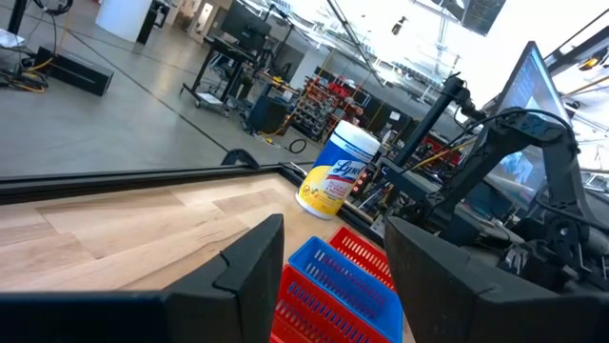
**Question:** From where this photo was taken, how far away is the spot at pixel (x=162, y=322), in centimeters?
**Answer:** About 3.6 cm.

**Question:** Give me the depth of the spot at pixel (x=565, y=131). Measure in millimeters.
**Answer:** That's 496 mm.

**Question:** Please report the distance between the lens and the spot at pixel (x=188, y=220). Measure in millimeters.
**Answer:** Roughly 466 mm.

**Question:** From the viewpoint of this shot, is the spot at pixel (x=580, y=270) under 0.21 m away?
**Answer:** no

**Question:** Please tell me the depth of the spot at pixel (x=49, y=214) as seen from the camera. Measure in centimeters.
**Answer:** Somewhere near 35.1 cm.

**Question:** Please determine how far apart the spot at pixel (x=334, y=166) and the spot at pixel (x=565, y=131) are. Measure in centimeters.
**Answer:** Somewhere around 43.6 cm.

